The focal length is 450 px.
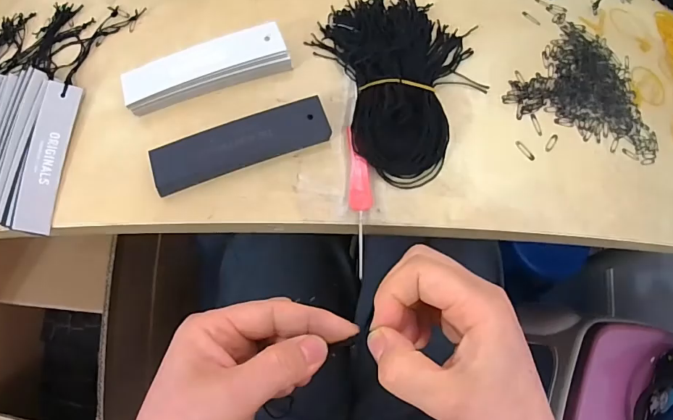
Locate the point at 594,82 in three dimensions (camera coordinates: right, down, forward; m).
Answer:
(0.233, -0.125, 0.345)

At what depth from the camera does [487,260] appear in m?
0.413

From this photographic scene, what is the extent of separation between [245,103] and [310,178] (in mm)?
79

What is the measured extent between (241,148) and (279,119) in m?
0.033

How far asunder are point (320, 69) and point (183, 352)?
23.0 cm

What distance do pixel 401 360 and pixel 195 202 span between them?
0.599 ft

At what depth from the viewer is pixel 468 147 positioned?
31.7cm

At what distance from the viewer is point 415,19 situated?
346 mm

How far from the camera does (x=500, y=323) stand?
198 mm

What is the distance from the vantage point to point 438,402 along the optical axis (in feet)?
0.614

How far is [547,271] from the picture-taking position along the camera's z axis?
842mm

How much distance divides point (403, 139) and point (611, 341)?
1.617 ft

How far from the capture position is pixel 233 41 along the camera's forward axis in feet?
1.025

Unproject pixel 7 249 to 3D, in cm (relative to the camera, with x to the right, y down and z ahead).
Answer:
(-60.9, 4.7, 66.5)

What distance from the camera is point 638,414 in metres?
0.501

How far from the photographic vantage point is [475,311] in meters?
0.201

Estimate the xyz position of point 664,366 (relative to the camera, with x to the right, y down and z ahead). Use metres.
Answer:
(0.514, 0.204, 0.516)

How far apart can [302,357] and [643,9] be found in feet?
1.701
